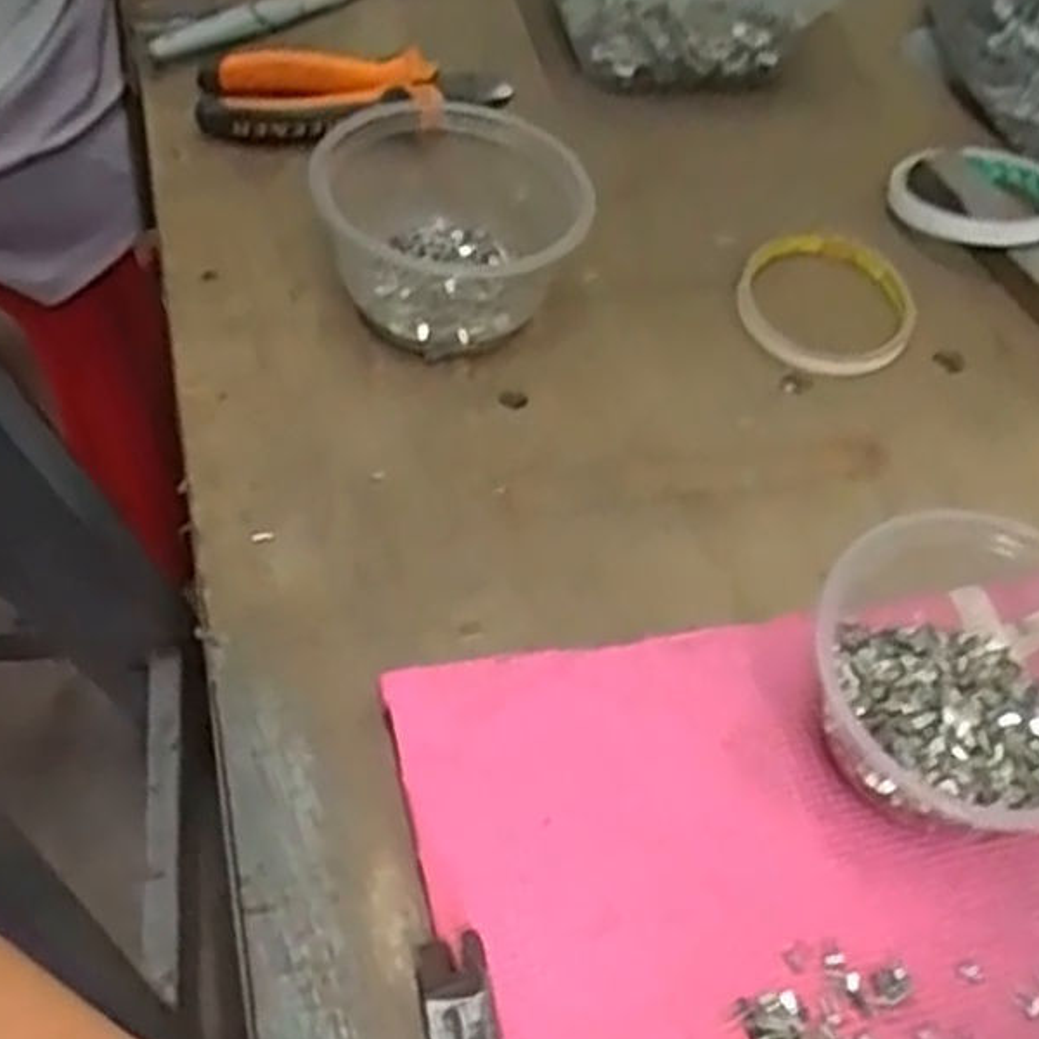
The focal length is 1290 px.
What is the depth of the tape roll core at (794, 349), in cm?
60.2
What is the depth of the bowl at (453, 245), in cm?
56.0
